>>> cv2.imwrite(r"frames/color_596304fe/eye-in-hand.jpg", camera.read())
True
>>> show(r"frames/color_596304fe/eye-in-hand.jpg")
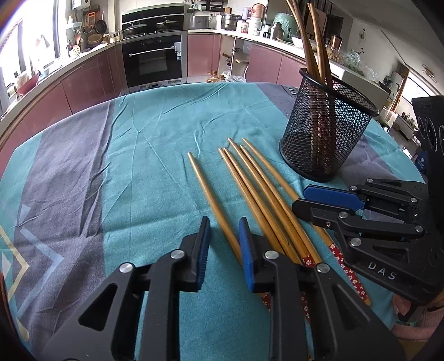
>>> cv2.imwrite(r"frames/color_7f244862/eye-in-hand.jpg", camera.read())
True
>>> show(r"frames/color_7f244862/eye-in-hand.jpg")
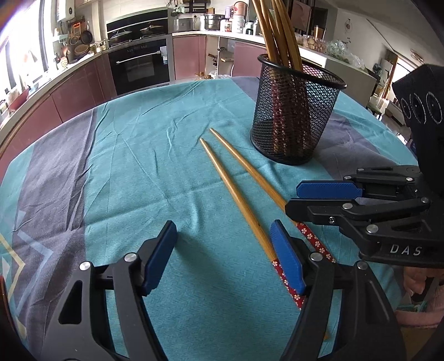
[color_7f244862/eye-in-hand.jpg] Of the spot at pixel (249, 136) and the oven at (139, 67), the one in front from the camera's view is the spot at pixel (249, 136).
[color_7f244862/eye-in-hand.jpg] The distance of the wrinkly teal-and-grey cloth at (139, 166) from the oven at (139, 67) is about 223.9 centimetres.
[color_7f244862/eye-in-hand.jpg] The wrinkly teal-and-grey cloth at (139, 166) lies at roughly 16.1 centimetres from the camera.
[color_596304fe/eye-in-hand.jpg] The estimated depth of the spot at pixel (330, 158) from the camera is 14.5 centimetres.
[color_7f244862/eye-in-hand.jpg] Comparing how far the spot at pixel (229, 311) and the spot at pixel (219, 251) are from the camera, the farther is the spot at pixel (219, 251).
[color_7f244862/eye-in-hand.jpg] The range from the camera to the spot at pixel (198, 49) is 173.7 centimetres.
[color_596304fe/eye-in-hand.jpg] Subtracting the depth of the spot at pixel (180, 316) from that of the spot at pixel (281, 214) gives 5.1 centimetres.
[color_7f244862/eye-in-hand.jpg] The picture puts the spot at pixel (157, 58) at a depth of 163.2 centimetres.
